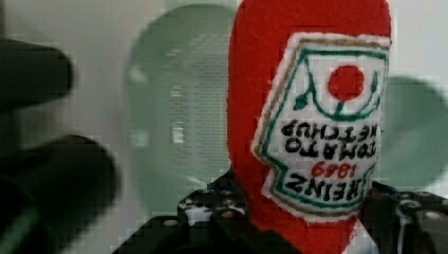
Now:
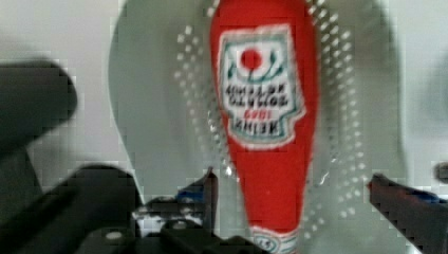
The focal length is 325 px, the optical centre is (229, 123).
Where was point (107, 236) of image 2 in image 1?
on the gripper
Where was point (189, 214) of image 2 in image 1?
on the gripper
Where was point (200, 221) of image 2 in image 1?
on the gripper
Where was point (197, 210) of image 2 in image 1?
on the gripper
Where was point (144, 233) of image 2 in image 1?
on the gripper
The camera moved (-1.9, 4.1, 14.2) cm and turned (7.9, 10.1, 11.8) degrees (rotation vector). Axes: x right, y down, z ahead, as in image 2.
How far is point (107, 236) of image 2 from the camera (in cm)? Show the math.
Match in image 1: it moves with the camera, so can't triangulate
Estimated depth ≈ 9.6 cm
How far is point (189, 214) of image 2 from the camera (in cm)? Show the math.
Match in image 1: it moves with the camera, so can't triangulate
Estimated depth ≈ 11.2 cm
